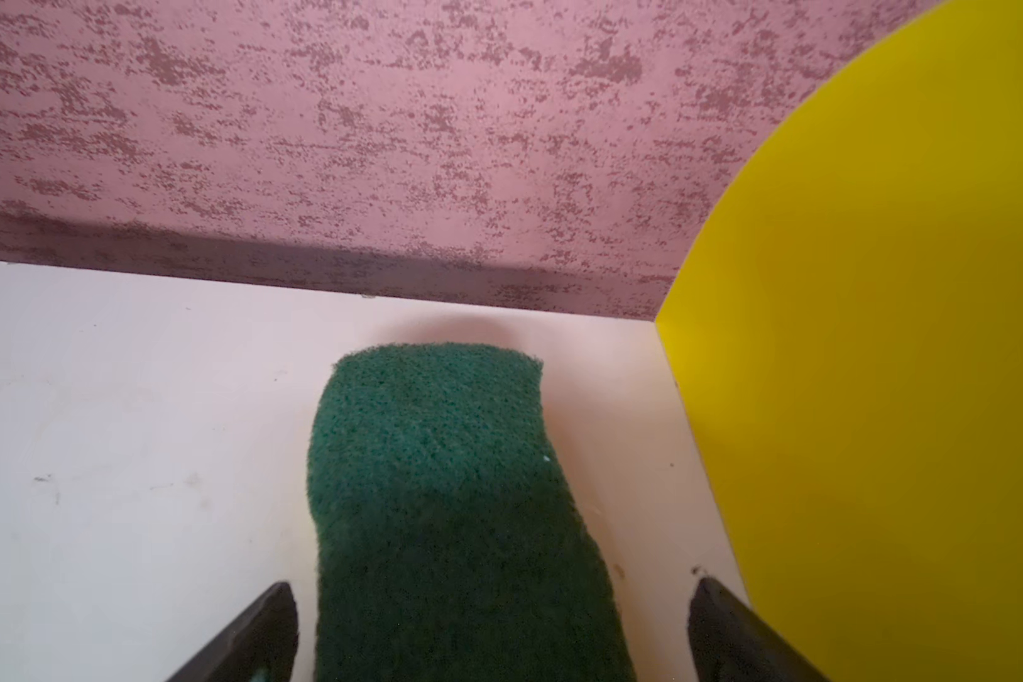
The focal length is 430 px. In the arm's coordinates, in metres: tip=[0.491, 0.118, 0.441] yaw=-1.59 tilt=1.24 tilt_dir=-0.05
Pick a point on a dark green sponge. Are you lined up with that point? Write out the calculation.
Dark green sponge: at (445, 489)
Spot straight below the gripper: (481, 610)
Offset right in the image ≈ -0.009 m
Offset up in the image ≈ 0.024 m
Image right, in the arm's axes = (cos(yaw), sin(yaw)) = (cos(-1.59), sin(-1.59)) = (-0.019, -1.000)
Image up, in the arm's axes = (-sin(yaw), cos(yaw)) = (1.000, -0.019)
Move = offset right * image right + offset up * image up = -0.009 * (-0.019, -1.000) + 0.024 * (1.000, -0.019) = (0.024, 0.009) m
New position = tip + move = (0.491, 0.118) + (0.024, 0.009) = (0.515, 0.127) m
Distance to move = sqrt(0.024^2 + 0.009^2) = 0.026 m
Lined up (within 0.02 m)? 0.026 >= 0.02, so no
